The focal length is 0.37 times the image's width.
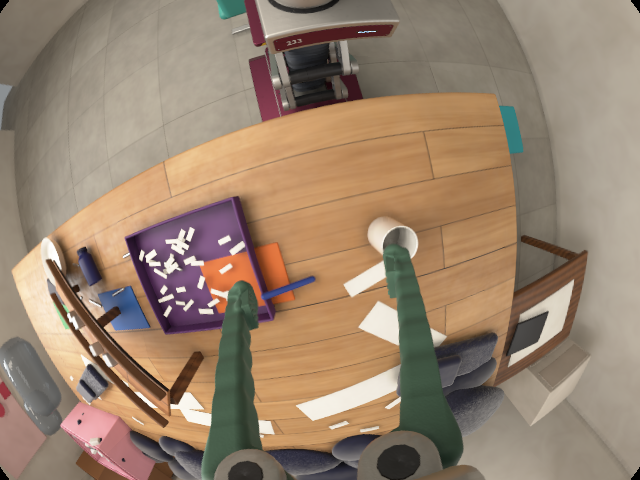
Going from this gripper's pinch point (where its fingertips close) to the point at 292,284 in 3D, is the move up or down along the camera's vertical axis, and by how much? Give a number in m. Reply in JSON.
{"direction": "down", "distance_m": 0.093}

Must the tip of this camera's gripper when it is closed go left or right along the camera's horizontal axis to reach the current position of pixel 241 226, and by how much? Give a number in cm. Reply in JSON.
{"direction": "left", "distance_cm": 19.8}

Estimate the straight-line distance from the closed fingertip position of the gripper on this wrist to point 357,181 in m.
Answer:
0.483

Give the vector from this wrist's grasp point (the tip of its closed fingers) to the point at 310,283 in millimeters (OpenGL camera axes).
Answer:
(-26, -97, -499)

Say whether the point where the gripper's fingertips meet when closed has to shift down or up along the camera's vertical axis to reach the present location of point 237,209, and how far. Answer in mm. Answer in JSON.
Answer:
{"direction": "up", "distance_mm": 105}

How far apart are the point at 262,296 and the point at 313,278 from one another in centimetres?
14.8

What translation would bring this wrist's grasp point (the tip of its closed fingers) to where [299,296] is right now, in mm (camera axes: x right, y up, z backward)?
(-59, -138, -508)

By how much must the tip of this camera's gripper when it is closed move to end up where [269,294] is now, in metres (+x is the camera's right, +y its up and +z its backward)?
(-0.133, -0.117, -0.436)

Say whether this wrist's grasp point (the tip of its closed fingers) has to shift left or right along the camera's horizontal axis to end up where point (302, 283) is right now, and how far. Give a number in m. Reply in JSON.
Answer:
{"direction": "left", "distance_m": 0.047}

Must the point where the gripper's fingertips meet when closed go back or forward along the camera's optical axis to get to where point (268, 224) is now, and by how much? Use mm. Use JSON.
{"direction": "forward", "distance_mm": 457}

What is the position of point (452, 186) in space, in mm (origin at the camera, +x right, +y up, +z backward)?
(393, 159, -613)

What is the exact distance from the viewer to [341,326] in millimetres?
707

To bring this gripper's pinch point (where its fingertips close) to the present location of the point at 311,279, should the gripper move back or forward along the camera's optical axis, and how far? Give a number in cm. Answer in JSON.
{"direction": "forward", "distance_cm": 47.4}

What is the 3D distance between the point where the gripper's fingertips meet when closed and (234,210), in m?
0.461

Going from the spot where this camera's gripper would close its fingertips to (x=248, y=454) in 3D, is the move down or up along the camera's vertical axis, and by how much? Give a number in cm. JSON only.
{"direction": "down", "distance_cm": 2.6}

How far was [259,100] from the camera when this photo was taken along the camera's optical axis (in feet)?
3.351

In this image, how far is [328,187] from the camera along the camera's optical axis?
610 mm

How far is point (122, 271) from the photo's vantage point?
25.66 inches
